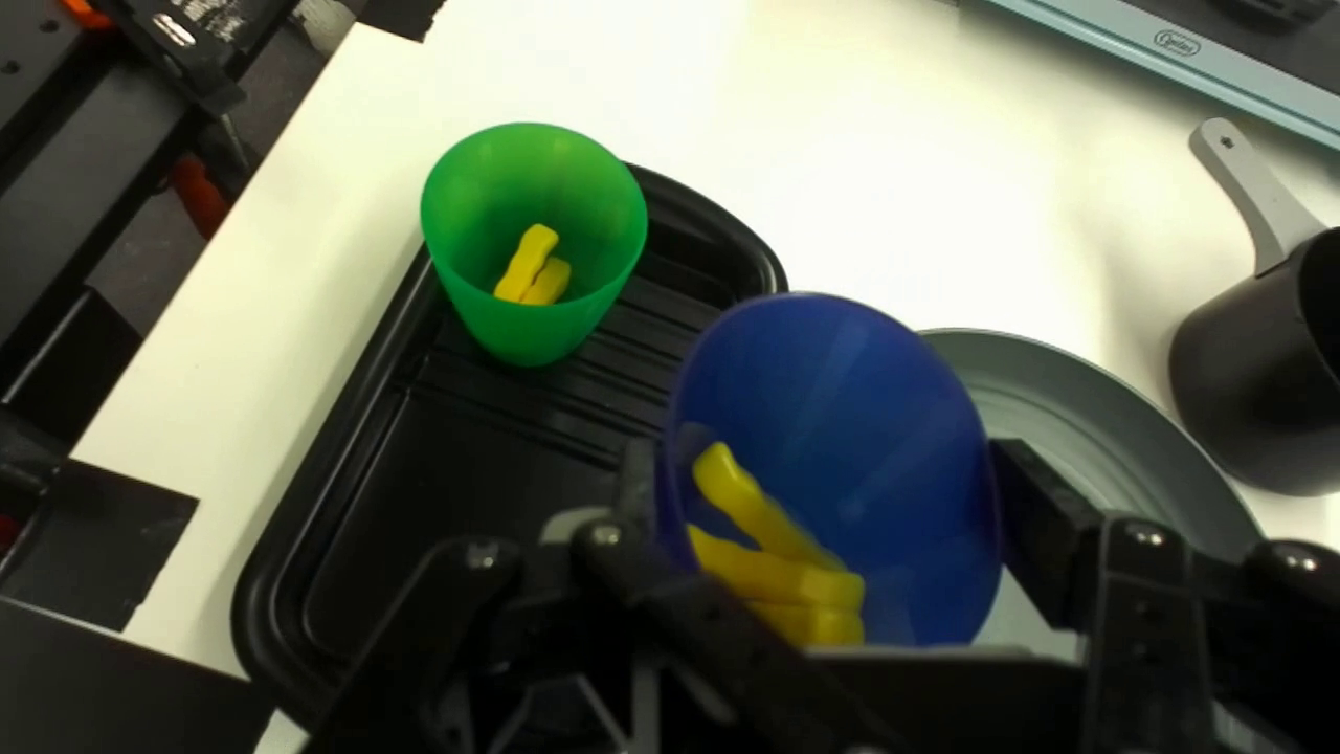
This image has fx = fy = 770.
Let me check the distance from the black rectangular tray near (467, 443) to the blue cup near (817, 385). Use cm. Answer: 17.5 cm.
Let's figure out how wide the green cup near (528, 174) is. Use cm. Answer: 7.9 cm.
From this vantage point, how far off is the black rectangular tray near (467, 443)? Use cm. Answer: 31.1 cm.
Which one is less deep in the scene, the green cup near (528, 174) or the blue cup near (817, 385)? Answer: The blue cup.
